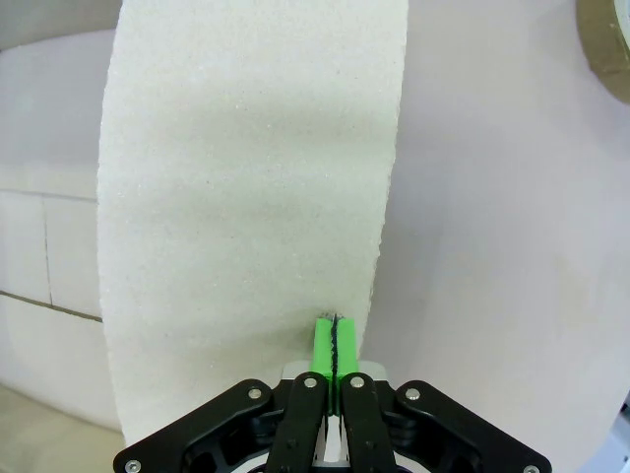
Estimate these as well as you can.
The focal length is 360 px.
camera to the spot at pixel (501, 300) distance pls
Around 24.1 cm
What distance is the spot at pixel (443, 96) from the camera at?
Around 21.0 cm
Farther one, the spot at pixel (460, 241) or the spot at pixel (113, 73)?
The spot at pixel (460, 241)
The spot at pixel (460, 241) and the spot at pixel (535, 175): distance?
Around 7.7 cm
Looking at this photo, is the spot at pixel (178, 72) or the spot at pixel (590, 236) farther from where the picture was taken?
The spot at pixel (590, 236)
does the spot at pixel (535, 175) sit further than 40 cm away from the lens
No
The spot at pixel (113, 73) and the spot at pixel (590, 236): distance?
Around 32.8 cm
